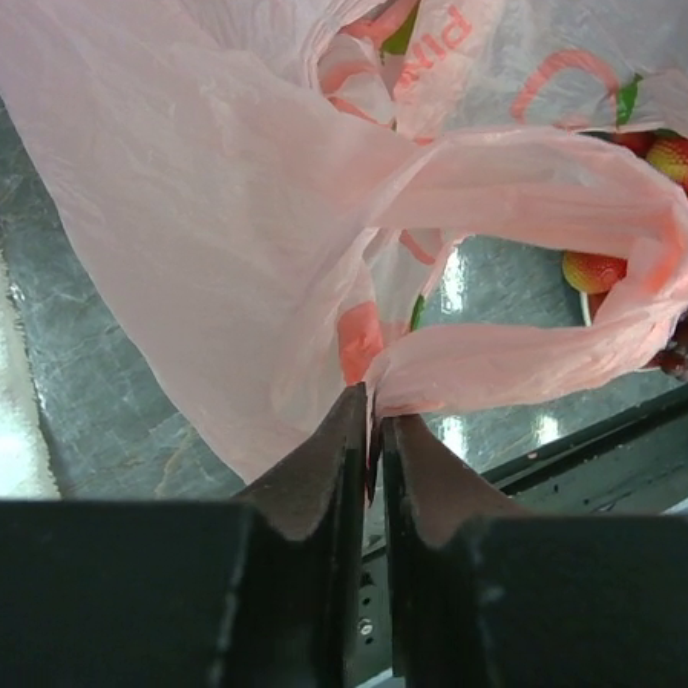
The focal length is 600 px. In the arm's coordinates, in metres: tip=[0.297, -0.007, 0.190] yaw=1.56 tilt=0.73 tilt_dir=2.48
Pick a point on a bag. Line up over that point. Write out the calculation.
Bag: pixel (158, 140)
Going straight down, the gripper lands at: (224, 274)
Gap right in the image ~ -0.020 m
Gap up in the image ~ 0.058 m
Image right, in the arm's axes = (cos(yaw), sin(yaw)) = (cos(1.56), sin(1.56)) = (0.011, 1.000)
Image up, in the arm's axes = (-sin(yaw), cos(yaw)) = (-1.000, 0.011)
Move = gap right * image right + gap up * image up = -0.020 * (0.011, 1.000) + 0.058 * (-1.000, 0.011) = (-0.058, -0.019) m
New position = tip + move = (0.297, -0.007) + (-0.058, -0.019) = (0.239, -0.026) m
Distance to move = sqrt((-0.058)**2 + (-0.019)**2) = 0.061 m
Lined up already (within 0.02 m)? 0.061 >= 0.02, so no
